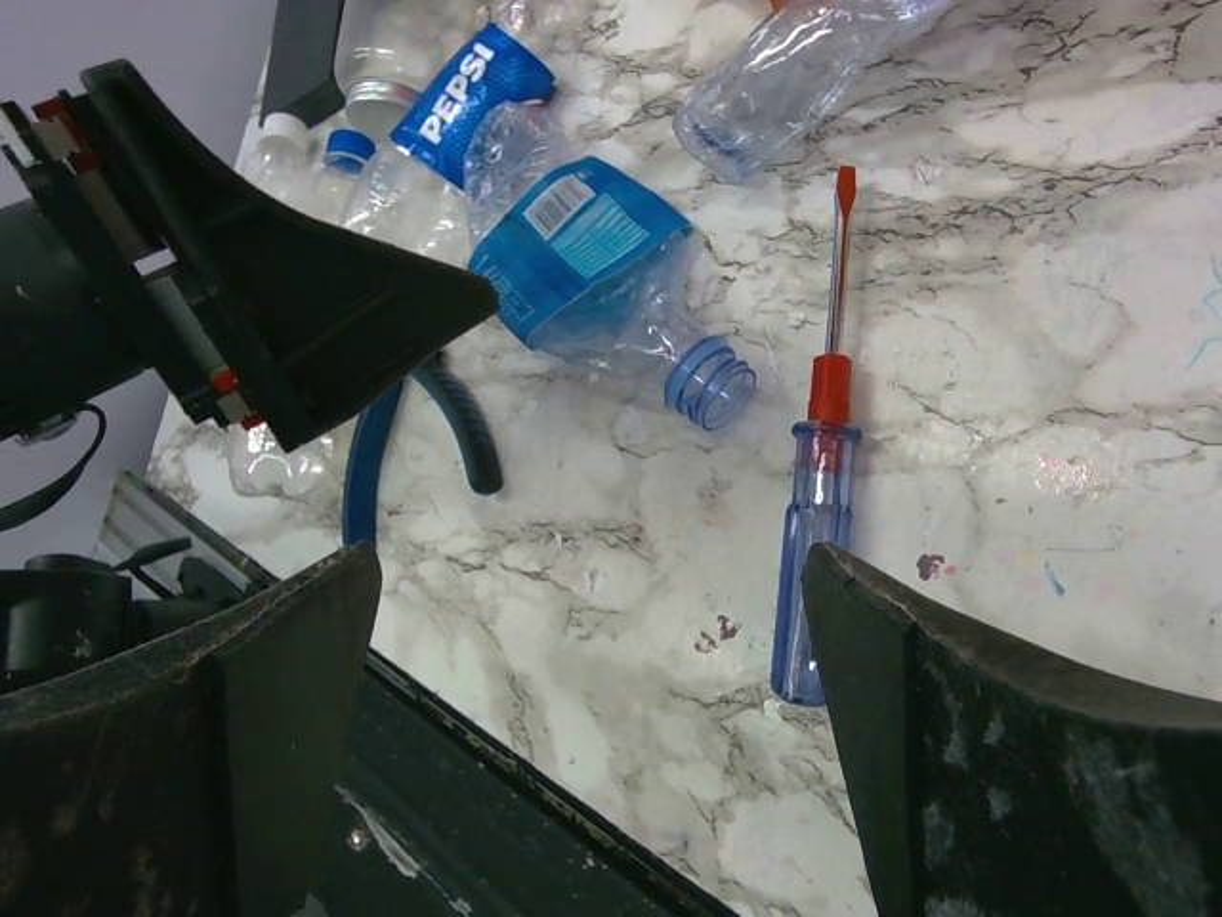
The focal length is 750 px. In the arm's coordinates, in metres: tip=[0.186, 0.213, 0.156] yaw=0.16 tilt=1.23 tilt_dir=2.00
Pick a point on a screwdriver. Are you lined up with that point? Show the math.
Screwdriver: at (821, 511)
Going straight down, the gripper lands at: (856, 606)
Gap right in the picture ≈ -0.002 m
Gap up in the picture ≈ 0.031 m
Picture right, in the arm's axes = (cos(yaw), sin(yaw)) = (cos(0.16), sin(0.16)) = (0.987, 0.159)
Picture up, in the arm's axes = (-sin(yaw), cos(yaw)) = (-0.159, 0.987)
Move = gap right × picture right + gap up × picture up = -0.002 × (0.987, 0.159) + 0.031 × (-0.159, 0.987) = (-0.007, 0.030) m
Target = tip + move = (0.186, 0.213) + (-0.007, 0.030) = (0.179, 0.243) m
Length of the move = √((-0.007)² + 0.030²) = 0.031 m
Lined up (within 0.02 m)? 0.031 ≥ 0.02, so no
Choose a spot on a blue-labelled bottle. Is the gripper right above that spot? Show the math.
Blue-labelled bottle: at (583, 253)
Going straight down, the gripper lands at: (856, 606)
Gap right in the picture ≈ -0.093 m
Gap up in the picture ≈ 0.155 m
Picture right, in the arm's axes = (cos(yaw), sin(yaw)) = (cos(0.16), sin(0.16)) = (0.987, 0.159)
Picture up, in the arm's axes = (-sin(yaw), cos(yaw)) = (-0.159, 0.987)
Move = gap right × picture right + gap up × picture up = -0.093 × (0.987, 0.159) + 0.155 × (-0.159, 0.987) = (-0.116, 0.138) m
Target = tip + move = (0.186, 0.213) + (-0.116, 0.138) = (0.070, 0.351) m
Length of the move = √((-0.116)² + 0.138²) = 0.180 m
Lined up (within 0.02 m)? 0.180 ≥ 0.02, so no
